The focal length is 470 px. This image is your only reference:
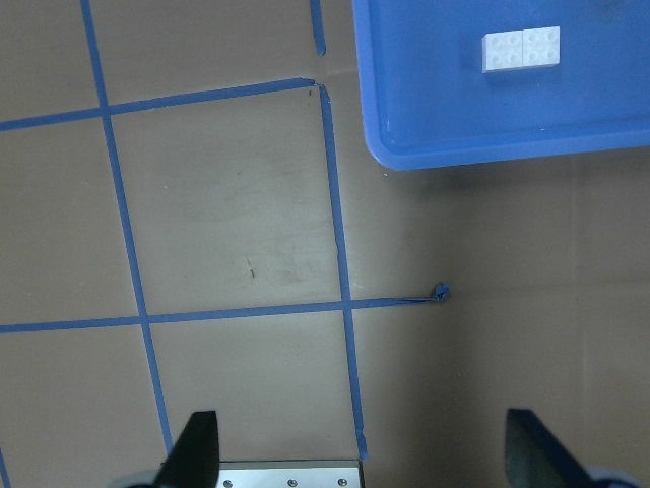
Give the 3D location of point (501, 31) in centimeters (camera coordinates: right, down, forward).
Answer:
(16.5, -20.4, 45.0)

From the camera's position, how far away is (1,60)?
0.520 m

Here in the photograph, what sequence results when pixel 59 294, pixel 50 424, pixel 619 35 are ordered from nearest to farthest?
1. pixel 619 35
2. pixel 59 294
3. pixel 50 424

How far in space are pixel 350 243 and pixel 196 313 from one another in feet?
0.658

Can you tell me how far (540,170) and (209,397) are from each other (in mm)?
452

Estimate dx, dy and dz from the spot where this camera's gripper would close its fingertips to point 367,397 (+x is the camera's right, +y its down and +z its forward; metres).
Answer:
(0.032, 0.119, 0.383)

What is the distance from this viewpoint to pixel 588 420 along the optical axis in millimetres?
515

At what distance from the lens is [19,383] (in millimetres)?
600

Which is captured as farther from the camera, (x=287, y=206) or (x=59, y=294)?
(x=59, y=294)

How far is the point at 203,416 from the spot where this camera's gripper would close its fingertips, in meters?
0.054

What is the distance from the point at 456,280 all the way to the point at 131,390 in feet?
1.361

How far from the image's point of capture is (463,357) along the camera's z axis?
20.43 inches

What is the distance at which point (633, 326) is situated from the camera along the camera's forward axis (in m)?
0.488

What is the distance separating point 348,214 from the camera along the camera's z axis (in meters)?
0.505

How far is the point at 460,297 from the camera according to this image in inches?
19.92

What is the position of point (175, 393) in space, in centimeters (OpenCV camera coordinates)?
(-18.9, 18.4, 57.5)

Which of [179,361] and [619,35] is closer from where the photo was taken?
[619,35]

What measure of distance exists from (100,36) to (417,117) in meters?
0.349

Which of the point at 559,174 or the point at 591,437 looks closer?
the point at 559,174

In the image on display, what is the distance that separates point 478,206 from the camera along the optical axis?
48.5 centimetres

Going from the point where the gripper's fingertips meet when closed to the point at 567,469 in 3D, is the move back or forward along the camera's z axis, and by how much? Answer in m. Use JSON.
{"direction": "back", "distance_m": 0.049}

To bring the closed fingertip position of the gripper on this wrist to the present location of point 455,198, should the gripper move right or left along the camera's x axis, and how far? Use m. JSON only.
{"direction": "right", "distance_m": 0.119}

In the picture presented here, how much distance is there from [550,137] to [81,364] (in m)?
0.591

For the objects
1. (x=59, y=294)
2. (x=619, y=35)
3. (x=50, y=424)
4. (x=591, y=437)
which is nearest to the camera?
(x=619, y=35)

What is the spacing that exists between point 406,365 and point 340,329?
8.4 centimetres

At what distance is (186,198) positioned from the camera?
0.525 meters

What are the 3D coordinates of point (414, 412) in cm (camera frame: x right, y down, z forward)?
(9.8, 19.4, 53.9)
